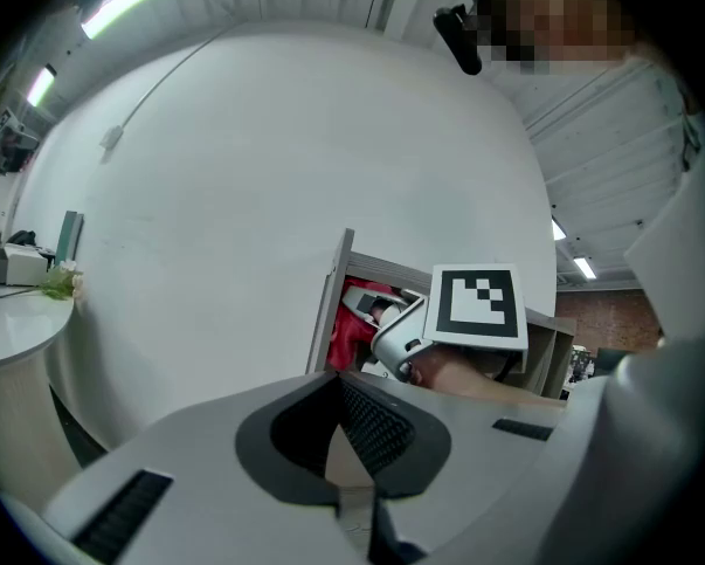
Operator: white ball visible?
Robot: no
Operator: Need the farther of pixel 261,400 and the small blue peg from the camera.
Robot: not in this picture
Operator: Point to the cloth, then give the depth in m.
Robot: 347,328, 0.200 m
Operator: distance from camera to pixel 287,207 in m?
Robot: around 0.339 m
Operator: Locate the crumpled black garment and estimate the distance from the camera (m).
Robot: not in this picture
